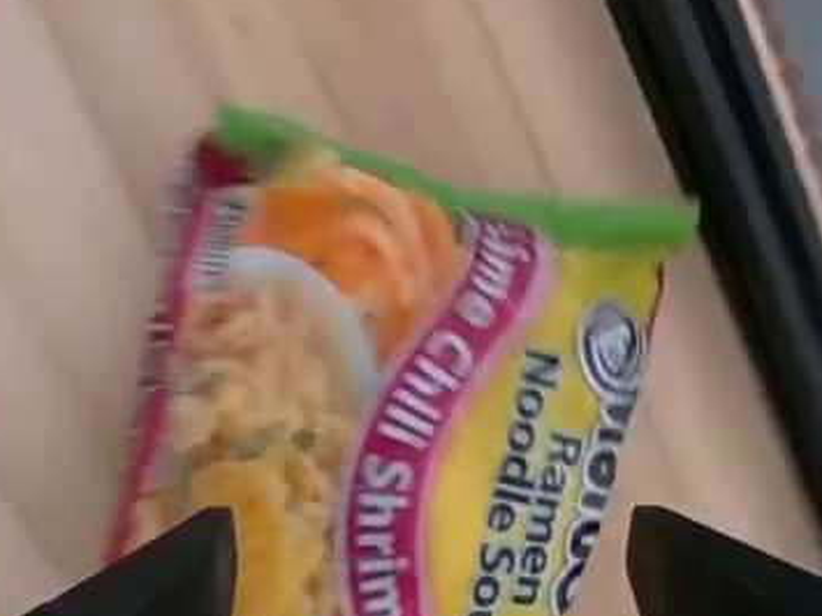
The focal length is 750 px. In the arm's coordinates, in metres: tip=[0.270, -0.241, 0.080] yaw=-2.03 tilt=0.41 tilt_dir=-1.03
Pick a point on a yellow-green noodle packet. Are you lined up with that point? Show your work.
Yellow-green noodle packet: pixel (390, 436)
Spot straight below the gripper: (371, 493)
Error right in the image ≈ 0.003 m
Error up in the image ≈ 0.012 m
Image right, in the arm's axes = (cos(yaw), sin(yaw)) = (cos(-2.03), sin(-2.03)) = (-0.443, -0.896)
Image up, in the arm's axes = (-sin(yaw), cos(yaw)) = (0.896, -0.443)
Move = error right × image right + error up × image up = 0.003 × (-0.443, -0.896) + 0.012 × (0.896, -0.443) = (0.009, -0.008) m
New position = tip + move = (0.270, -0.241) + (0.009, -0.008) = (0.279, -0.249) m
Length of the move = √(0.009² + (-0.008)²) = 0.012 m
Lined up (within 0.02 m)? 0.012 < 0.02, so yes
